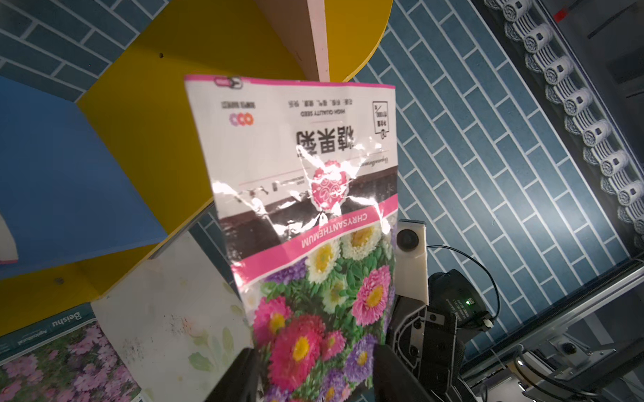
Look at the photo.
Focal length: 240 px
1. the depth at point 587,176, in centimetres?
58 centimetres
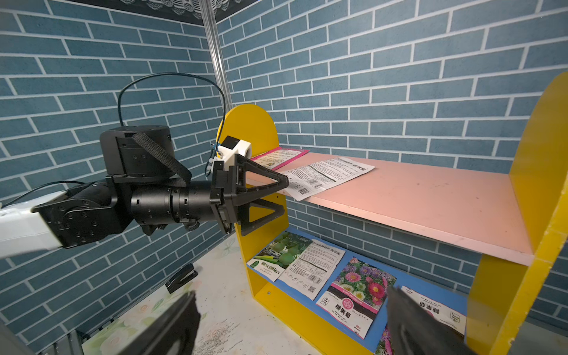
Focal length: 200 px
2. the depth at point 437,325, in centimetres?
7 centimetres
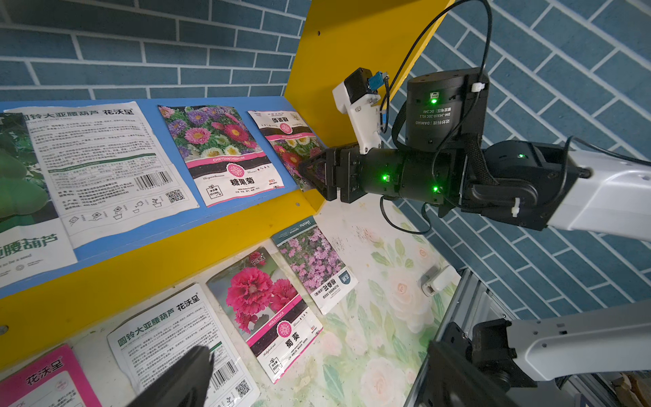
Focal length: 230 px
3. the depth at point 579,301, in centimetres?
53 centimetres
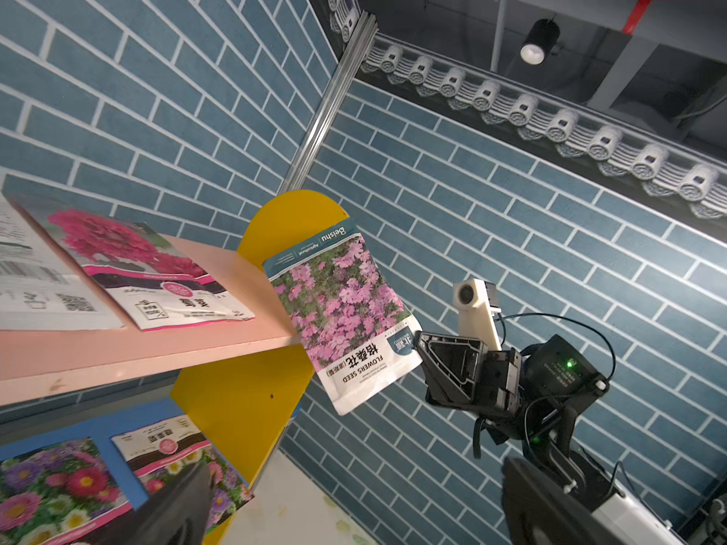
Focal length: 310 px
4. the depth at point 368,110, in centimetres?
77 centimetres
